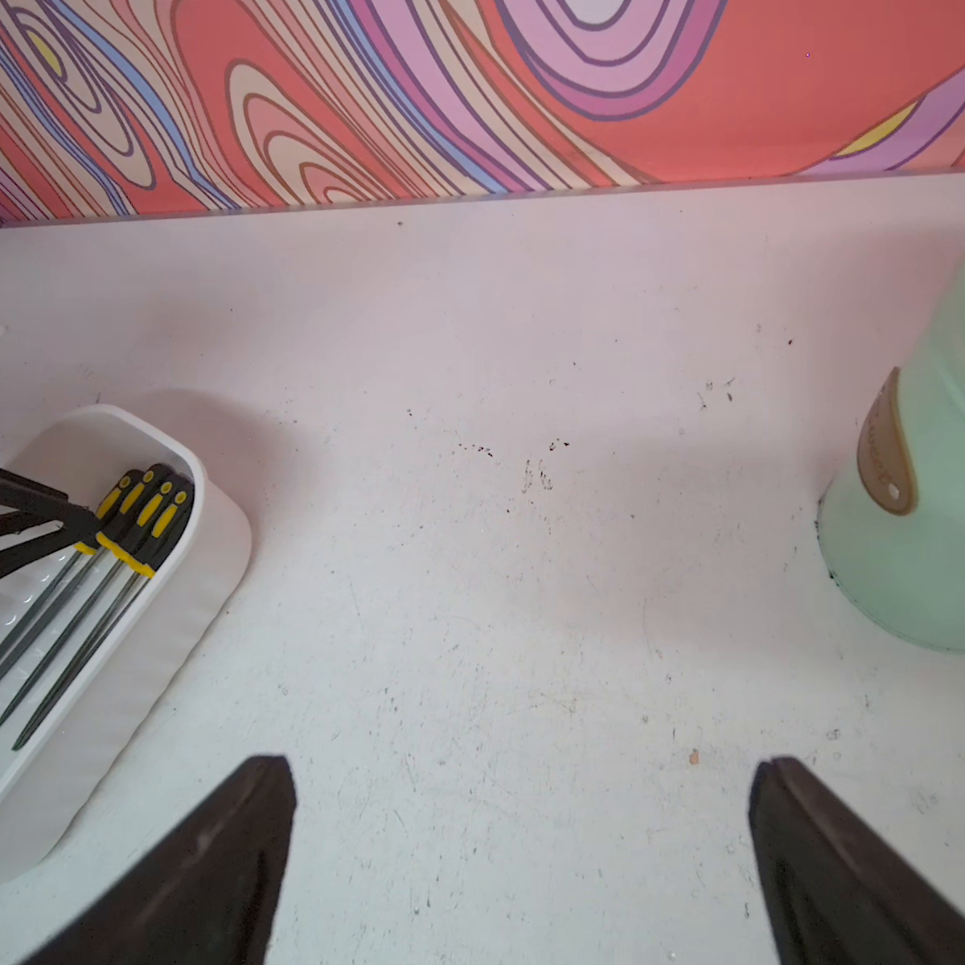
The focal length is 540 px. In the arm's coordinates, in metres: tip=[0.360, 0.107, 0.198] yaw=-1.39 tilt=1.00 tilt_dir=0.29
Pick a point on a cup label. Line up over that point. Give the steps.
Cup label: pixel (889, 444)
Where the gripper would land: (602, 809)
Offset right in the image ~ 0.121 m
Offset up in the image ~ 0.111 m
Image right, in the arm's axes = (cos(yaw), sin(yaw)) = (cos(-1.39), sin(-1.39)) = (0.180, -0.984)
Image up, in the arm's axes = (-sin(yaw), cos(yaw)) = (0.984, 0.180)
Move = offset right * image right + offset up * image up = 0.121 * (0.180, -0.984) + 0.111 * (0.984, 0.180) = (0.131, -0.099) m
Target = tip + move = (0.360, 0.107) + (0.131, -0.099) = (0.491, 0.008) m
Length of the move = sqrt(0.131**2 + (-0.099)**2) = 0.164 m
Already lined up (within 0.02 m)? 0.164 >= 0.02, so no
